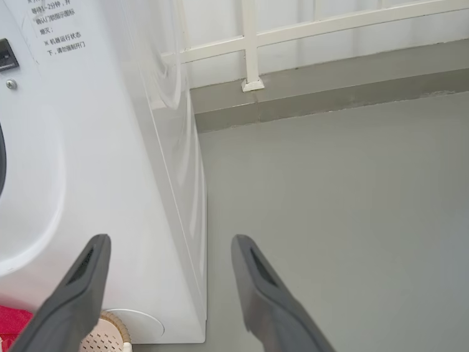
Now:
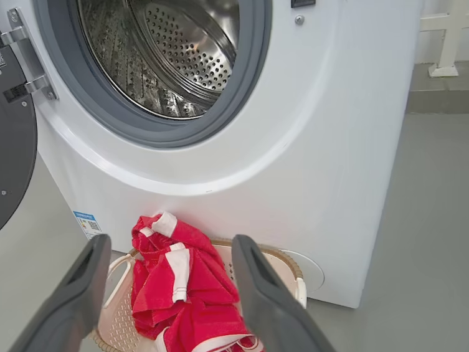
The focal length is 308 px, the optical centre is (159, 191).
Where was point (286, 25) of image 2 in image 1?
[2, 90]
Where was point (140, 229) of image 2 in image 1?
out of view
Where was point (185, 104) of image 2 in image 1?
hidden
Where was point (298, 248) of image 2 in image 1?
[124, 304]
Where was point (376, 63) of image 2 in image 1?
[99, 122]
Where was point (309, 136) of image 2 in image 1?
[75, 201]
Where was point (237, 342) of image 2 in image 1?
out of view
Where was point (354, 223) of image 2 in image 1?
[159, 273]
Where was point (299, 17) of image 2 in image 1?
[9, 81]
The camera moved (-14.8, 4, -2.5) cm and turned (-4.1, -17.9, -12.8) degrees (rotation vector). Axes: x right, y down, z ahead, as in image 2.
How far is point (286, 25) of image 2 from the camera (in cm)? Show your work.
Same point in image 1: (2, 90)
Lens distortion: small
Corrected for the turn = (2, 90) rotated by (4.1, 17.9, 12.8) degrees = (132, 55)
Parallax in x = 132 - 286 = -154 px
Pixels from centre = 132 - 159 = -27 px
Depth = (focal length · move right - pixels from centre · move ahead) / parallax = (308 · (-14.8) - (-27) · (-2.5)) / (-154) = (-4558.4 - 67.5) / (-154) = -4625.9 / (-154) = 30.0 cm
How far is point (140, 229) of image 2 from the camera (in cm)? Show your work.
Same point in image 1: out of view, so can't triangulate
Estimated depth ≈ 53.4 cm
